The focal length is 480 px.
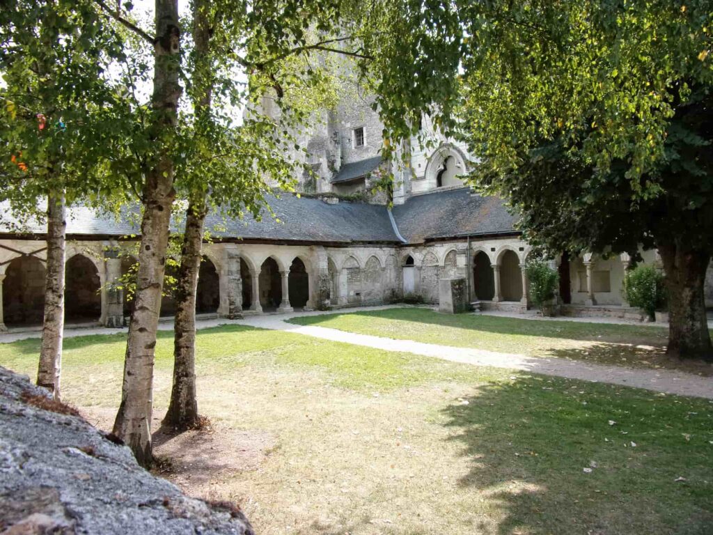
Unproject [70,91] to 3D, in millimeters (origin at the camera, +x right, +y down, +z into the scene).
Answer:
(-2191, -1348, 3674)

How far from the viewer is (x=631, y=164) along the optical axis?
26.2 ft

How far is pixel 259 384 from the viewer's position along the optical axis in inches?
338

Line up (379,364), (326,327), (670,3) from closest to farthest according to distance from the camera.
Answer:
(670,3) < (379,364) < (326,327)

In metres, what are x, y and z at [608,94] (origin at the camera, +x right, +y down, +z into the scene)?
(2.73, -1.87, 5.19)

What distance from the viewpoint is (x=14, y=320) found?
19.3 m

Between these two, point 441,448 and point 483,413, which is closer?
point 441,448

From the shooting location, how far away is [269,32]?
4.61 m

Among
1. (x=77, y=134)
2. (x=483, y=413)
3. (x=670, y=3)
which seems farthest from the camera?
(x=483, y=413)

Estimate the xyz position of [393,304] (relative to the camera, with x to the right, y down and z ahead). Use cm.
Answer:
(189, 193, 2483)

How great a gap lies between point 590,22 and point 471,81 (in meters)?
1.40

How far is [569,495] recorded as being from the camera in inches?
163

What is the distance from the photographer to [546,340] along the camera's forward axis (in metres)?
13.0

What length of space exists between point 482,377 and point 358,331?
670 cm

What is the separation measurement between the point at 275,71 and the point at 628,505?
19.8ft

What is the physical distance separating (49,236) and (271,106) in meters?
30.6

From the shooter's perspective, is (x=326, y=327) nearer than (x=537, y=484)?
No

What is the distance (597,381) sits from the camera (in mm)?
8375

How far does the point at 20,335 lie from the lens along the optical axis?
14914mm

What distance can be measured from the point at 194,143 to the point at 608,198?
7584 mm

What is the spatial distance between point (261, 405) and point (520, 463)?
12.8 feet

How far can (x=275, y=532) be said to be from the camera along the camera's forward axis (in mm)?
3637

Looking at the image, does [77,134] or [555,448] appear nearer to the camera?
[77,134]
